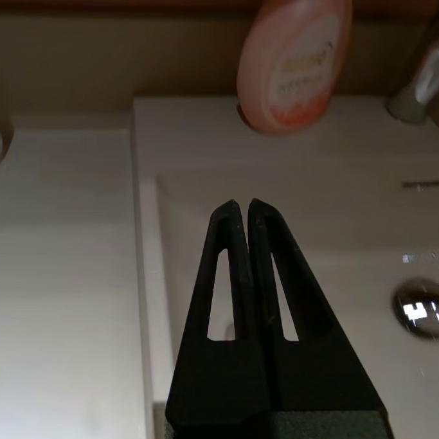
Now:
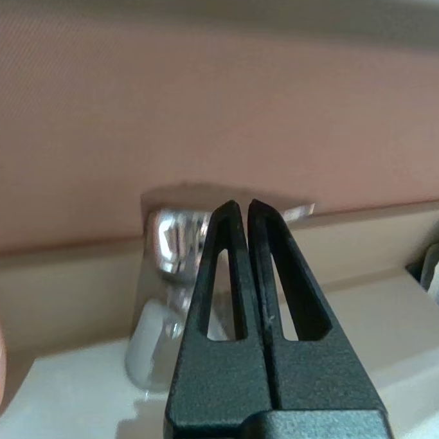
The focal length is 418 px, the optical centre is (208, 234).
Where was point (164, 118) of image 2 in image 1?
out of view
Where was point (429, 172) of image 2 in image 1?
out of view
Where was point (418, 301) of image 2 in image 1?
out of view
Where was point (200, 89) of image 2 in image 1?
out of view
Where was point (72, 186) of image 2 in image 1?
out of view
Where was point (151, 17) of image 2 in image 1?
out of view
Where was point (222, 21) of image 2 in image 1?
out of view
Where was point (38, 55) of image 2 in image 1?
out of view
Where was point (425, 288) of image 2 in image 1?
out of view
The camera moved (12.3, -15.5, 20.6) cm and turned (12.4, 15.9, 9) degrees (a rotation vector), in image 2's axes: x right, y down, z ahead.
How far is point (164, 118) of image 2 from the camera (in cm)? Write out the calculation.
In image 1: out of view, so can't triangulate
Depth ≈ 23.2 cm
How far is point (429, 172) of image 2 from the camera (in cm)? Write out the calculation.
In image 1: out of view, so can't triangulate
Depth ≈ 36.5 cm
